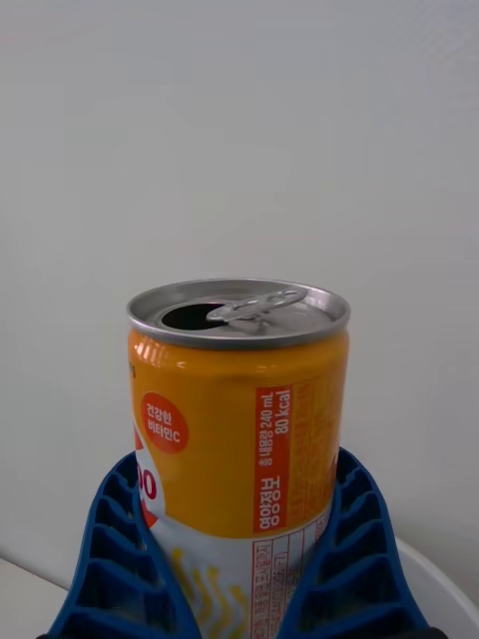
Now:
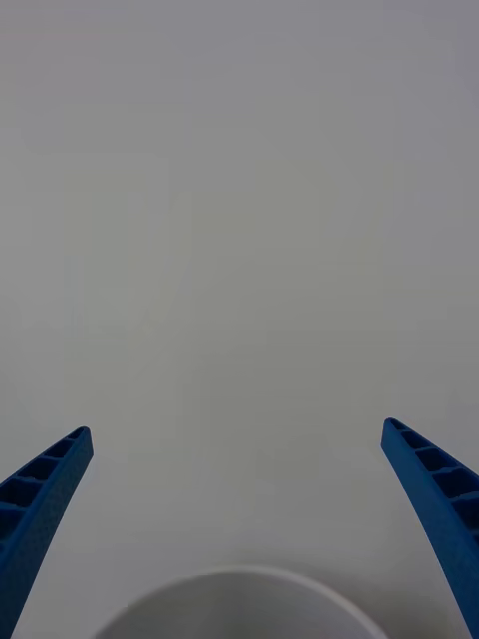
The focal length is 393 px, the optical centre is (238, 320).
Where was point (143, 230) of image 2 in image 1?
[173, 159]
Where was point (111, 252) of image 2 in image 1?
[137, 184]
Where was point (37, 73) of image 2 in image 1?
out of view
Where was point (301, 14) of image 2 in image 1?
out of view
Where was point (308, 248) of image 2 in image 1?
[362, 173]
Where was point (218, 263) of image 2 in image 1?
[258, 193]
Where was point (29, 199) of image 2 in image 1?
[44, 128]
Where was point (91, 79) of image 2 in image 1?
out of view
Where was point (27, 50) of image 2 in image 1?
out of view
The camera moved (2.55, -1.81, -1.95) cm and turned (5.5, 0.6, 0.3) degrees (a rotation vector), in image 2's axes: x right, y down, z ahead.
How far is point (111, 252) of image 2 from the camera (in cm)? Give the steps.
In image 1: (137, 184)
Lens distortion: small
With the camera's turn undone = (137, 184) rotated by (-5.5, -0.6, -0.3) degrees = (135, 225)
Parallax in y = 225 − 252 = -27 px
Pixels from centre = 225 − 320 = -95 px
Depth = (focal length × move down − pixels from centre × move ahead) / parallax = (393 × (-1.81) − (-95) × (-1.95)) / (-27) = (-711.33 − 185.25) / (-27) = -896.58 / (-27) = 33.2 cm
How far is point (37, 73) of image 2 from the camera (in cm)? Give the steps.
In image 1: out of view, so can't triangulate
Depth by eye ≈ 38.1 cm
